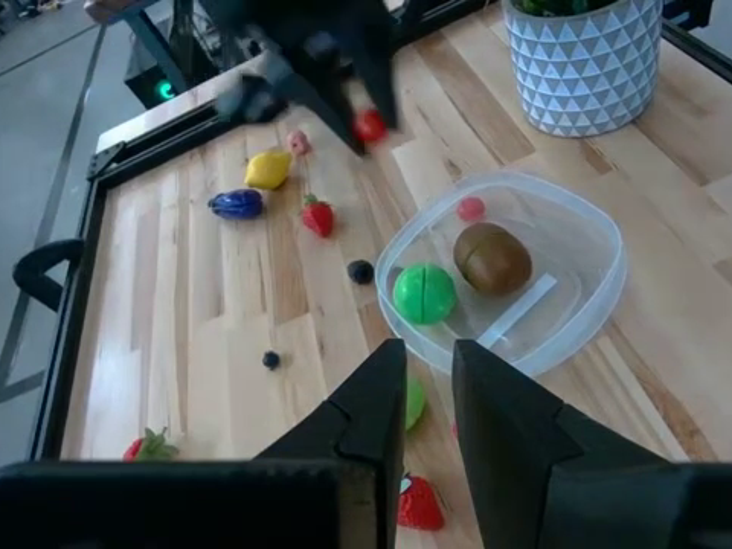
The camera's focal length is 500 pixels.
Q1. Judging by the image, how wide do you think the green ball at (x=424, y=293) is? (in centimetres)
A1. 5.0 centimetres

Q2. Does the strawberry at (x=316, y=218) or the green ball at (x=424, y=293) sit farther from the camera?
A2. The strawberry

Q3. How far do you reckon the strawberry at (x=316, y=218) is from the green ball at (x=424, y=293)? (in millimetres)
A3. 180 millimetres

